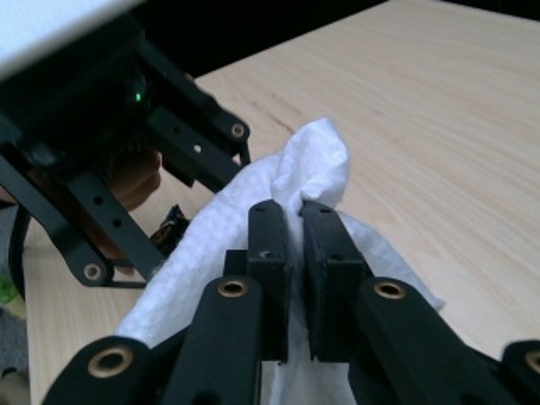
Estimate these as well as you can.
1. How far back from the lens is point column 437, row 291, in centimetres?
It's roughly 22.2 centimetres from the lens.
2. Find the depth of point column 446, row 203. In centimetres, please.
26.9 centimetres, roughly.
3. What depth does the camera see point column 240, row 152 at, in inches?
It's roughly 5.8 inches from the lens.
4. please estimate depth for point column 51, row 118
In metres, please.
Point column 51, row 118 sits about 0.109 metres away.
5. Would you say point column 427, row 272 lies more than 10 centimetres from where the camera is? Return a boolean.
True
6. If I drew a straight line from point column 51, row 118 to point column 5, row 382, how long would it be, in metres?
Around 0.349 metres.
